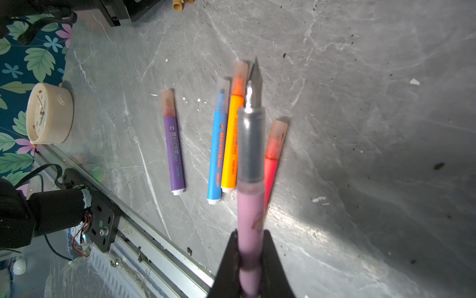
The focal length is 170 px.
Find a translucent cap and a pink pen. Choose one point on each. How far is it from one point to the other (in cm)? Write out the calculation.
Translucent cap: pixel (222, 83), depth ≈ 19.5 cm
Pink pen: pixel (250, 148), depth ≈ 6.9 cm
Difference across the image ≈ 7.5 cm
Depth difference = 19.5 - 6.9 = 12.6 cm
Distance = √(difference across the image² + depth difference²) = √(7.5² + 12.6²) = 14.7 cm
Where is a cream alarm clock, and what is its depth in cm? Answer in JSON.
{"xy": [50, 101], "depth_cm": 34.7}
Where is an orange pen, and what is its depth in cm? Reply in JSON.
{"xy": [237, 100], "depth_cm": 18.0}
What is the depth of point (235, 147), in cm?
18.1
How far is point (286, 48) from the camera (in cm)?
17.2
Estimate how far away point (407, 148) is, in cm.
12.8
